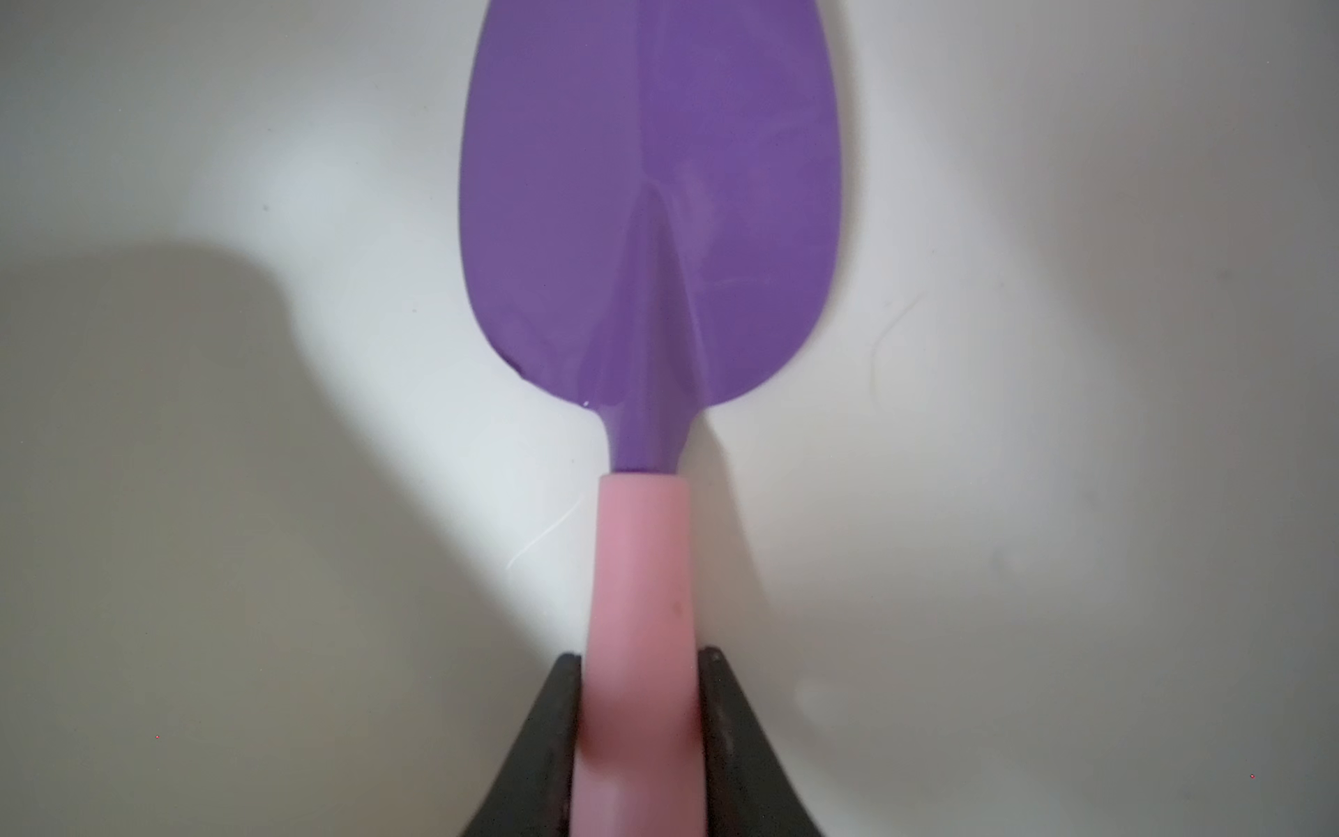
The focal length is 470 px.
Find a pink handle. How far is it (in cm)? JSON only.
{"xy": [639, 780], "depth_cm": 7.3}
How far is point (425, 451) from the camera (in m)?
0.11
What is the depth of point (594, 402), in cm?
9.8
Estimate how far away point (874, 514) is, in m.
0.09
